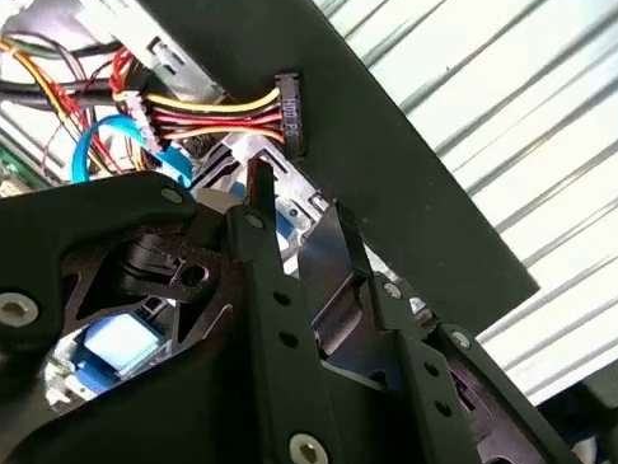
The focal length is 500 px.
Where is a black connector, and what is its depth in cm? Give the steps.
Pixel: (295, 151)
Edges: (286, 74), (295, 159)
Size in pixels = sqrt((295 - 286)^2 + (159 - 74)^2) = 85 px
Physical size ≈ 2.3 cm
Depth = focal length * physical size / size in pixels = 500 * 2.3 / 85 = 13.5 cm
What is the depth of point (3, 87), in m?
0.264
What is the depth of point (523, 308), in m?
0.397
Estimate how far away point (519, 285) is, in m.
0.183
